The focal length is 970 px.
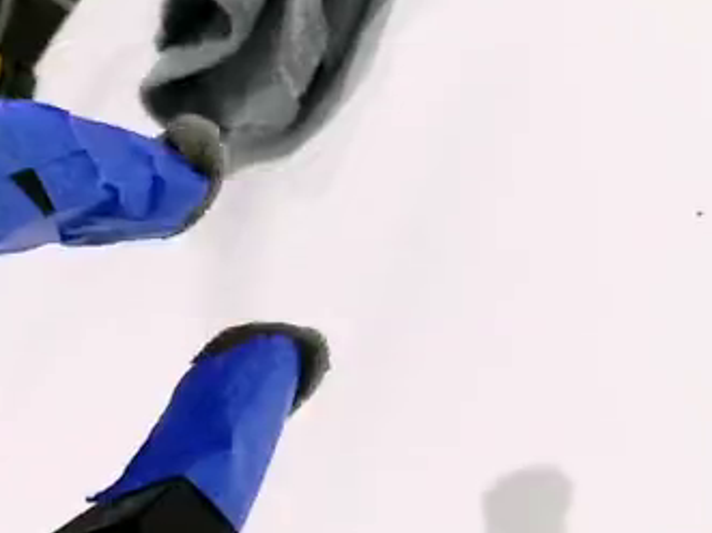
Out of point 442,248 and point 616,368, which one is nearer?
point 616,368

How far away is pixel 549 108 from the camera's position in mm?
222

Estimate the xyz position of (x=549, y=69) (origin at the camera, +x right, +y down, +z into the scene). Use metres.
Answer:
(0.046, -0.046, 0.228)

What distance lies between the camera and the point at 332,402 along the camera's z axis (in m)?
0.246

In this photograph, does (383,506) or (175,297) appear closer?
(383,506)

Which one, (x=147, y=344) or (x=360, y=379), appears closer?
(x=360, y=379)

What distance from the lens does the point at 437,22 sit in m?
0.280

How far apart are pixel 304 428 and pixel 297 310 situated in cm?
4.0

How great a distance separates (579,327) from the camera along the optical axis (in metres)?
0.185

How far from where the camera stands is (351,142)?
0.968 feet

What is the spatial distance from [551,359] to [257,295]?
0.137 metres

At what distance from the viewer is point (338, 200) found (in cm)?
28.7

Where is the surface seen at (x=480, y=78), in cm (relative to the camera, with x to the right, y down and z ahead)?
(3.2, -4.9, 24.9)

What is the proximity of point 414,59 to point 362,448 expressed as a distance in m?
0.118

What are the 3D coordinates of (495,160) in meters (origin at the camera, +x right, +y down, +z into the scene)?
(0.033, -0.025, 0.230)

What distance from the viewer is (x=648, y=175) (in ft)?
0.613

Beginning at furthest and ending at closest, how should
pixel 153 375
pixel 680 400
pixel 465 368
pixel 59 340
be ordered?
pixel 59 340 → pixel 153 375 → pixel 465 368 → pixel 680 400

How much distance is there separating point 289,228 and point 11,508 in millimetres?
215

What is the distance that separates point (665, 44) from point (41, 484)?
319 mm

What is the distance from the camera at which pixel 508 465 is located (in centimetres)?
18.6

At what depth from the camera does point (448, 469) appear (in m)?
0.199

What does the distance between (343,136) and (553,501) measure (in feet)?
0.516

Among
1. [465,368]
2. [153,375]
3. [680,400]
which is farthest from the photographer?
[153,375]
